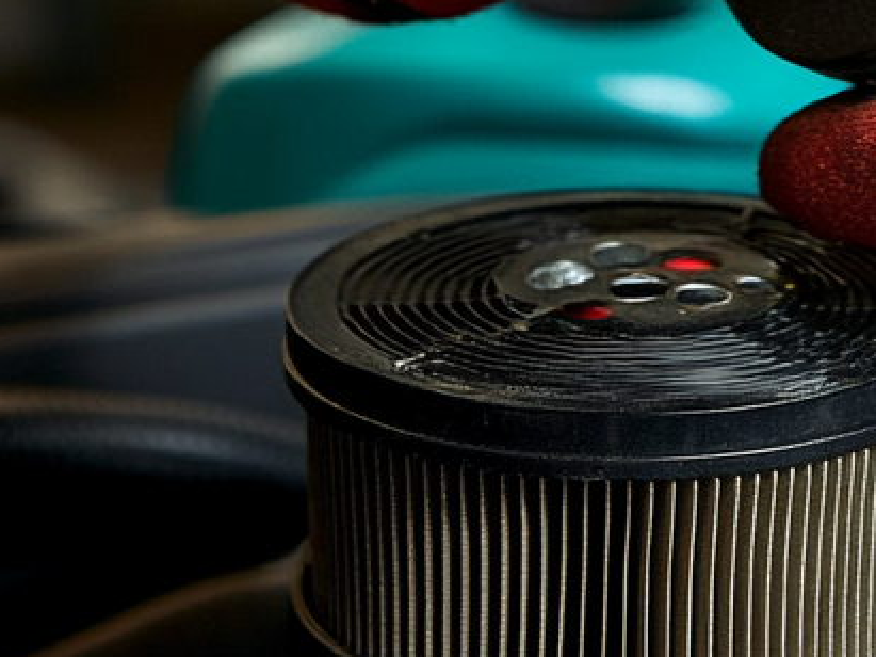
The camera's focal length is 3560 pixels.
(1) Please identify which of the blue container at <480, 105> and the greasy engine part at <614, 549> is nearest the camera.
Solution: greasy engine part
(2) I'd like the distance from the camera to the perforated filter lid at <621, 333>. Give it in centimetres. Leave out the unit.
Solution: 44.8
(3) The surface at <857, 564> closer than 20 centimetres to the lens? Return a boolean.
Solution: False
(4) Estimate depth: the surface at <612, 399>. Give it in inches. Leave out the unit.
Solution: 16.8
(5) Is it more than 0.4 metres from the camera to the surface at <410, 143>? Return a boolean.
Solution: True
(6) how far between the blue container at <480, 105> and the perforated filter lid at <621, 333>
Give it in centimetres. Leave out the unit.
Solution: 30.9
